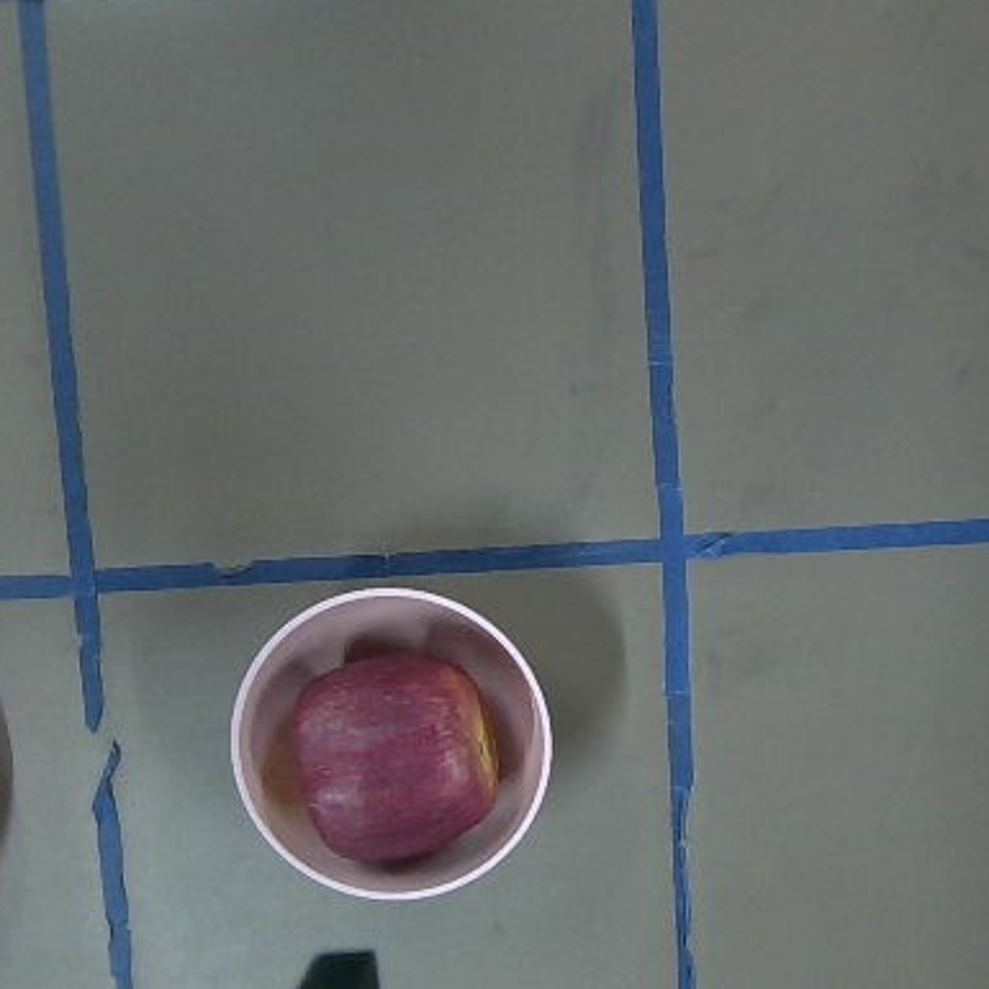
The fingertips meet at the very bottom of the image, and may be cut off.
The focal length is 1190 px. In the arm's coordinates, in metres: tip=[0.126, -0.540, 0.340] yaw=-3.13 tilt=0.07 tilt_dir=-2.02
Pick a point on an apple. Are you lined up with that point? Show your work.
Apple: pixel (394, 743)
Going straight down, the gripper lands at: (660, 645)
Gap right in the picture ≈ -0.100 m
Gap up in the picture ≈ -0.027 m
Picture right, in the arm's axes = (cos(yaw), sin(yaw)) = (cos(-3.13), sin(-3.13)) = (-1.000, -0.012)
Picture up, in the arm's axes = (-sin(yaw), cos(yaw)) = (0.012, -1.000)
Move = gap right * picture right + gap up * picture up = -0.100 * (-1.000, -0.012) + (-0.027) * (0.012, -1.000) = (0.100, 0.028) m
Goal = tip + move = (0.126, -0.540) + (0.100, 0.028) = (0.226, -0.512) m
Distance to move = sqrt(0.100^2 + 0.028^2) = 0.104 m
Lined up (within 0.02 m)? 0.104 >= 0.02, so no
